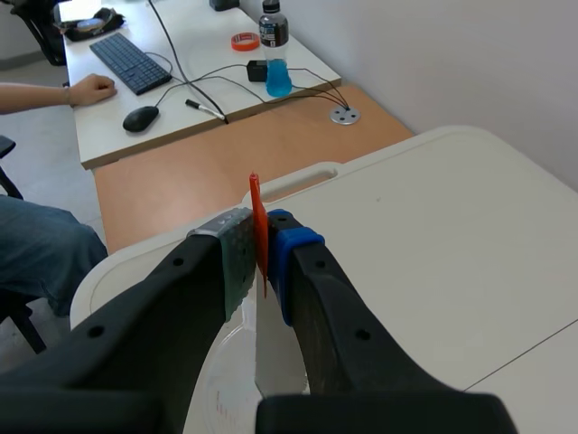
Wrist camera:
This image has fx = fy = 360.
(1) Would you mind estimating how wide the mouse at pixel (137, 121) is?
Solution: 2.3 in
